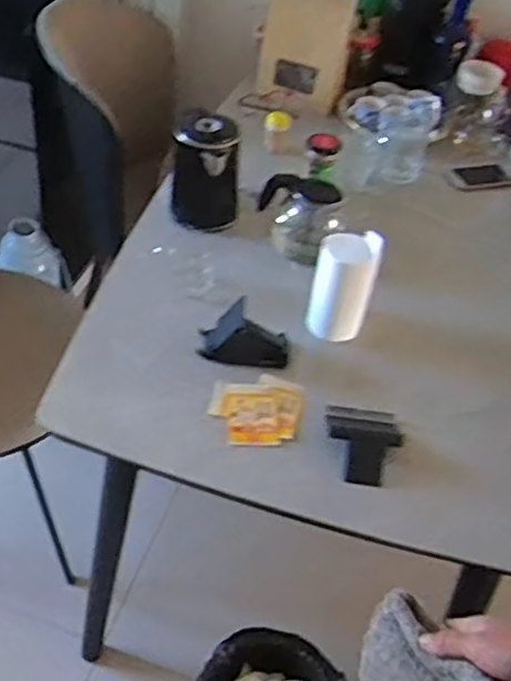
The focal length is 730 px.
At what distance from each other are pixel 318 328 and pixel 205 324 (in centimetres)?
17.6

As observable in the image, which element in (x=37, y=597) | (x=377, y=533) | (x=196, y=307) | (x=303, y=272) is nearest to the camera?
(x=377, y=533)

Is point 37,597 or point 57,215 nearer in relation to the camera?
point 37,597

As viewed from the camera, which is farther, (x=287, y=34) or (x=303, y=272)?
(x=287, y=34)

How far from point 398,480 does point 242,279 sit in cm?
43.0

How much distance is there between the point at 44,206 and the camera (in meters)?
1.78

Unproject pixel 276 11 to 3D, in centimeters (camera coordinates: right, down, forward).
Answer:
(4.6, -72.5, 161.4)

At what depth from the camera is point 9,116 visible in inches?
71.17

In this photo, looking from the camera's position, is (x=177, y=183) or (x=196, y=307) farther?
(x=177, y=183)

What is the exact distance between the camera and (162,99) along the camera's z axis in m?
1.91

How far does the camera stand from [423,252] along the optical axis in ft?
4.83

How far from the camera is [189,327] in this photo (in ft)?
3.61

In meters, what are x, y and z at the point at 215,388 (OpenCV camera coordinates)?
(-0.057, 0.067, 1.018)

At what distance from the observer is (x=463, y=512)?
91.9 centimetres

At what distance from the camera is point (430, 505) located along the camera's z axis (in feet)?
3.03

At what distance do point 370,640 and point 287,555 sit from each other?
2.628 feet

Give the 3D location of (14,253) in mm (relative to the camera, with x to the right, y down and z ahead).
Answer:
(-585, -210, 1749)

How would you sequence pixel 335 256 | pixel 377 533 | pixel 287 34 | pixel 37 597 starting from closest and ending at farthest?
pixel 377 533
pixel 335 256
pixel 37 597
pixel 287 34

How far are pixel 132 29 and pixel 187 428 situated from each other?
126.2cm

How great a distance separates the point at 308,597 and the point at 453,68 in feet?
3.84

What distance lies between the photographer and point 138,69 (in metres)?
1.88

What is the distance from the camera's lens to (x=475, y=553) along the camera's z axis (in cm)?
88.5

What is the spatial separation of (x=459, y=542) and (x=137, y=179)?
133.7cm
